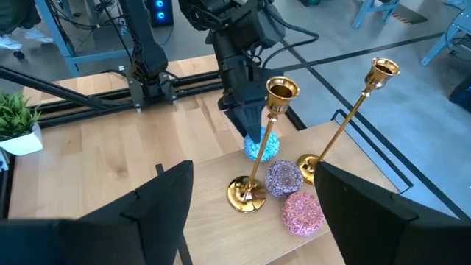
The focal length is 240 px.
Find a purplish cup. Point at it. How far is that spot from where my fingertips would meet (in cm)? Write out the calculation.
Where the fingertips would meet: at (257, 171), depth ≈ 10.9 cm
Purplish cup: at (283, 179), depth ≈ 39.7 cm
Forward = object depth − fingertip depth = 39.7 − 10.9 = 28.8 cm
Right of the fingertips ≈ 7.1 cm
Down from the fingertips ≈ 6.2 cm
Distance = √(forward² + right² + down²) = √(28.8² + 7.1² + 6.2²) = 30.3 cm
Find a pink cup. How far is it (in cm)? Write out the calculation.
Pixel: (303, 212)
Edges: (292, 194), (311, 233)
Size in pixels = √((311 − 292)² + (233 − 194)²) = 43 px
Actual size ≈ 6.2 cm
Distance from the camera = focal length × actual size ÷ size in pixels = 240 × 6.2 ÷ 43 = 34.6 cm
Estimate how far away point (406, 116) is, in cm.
208.5
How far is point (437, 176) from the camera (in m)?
1.709
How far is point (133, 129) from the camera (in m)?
0.657
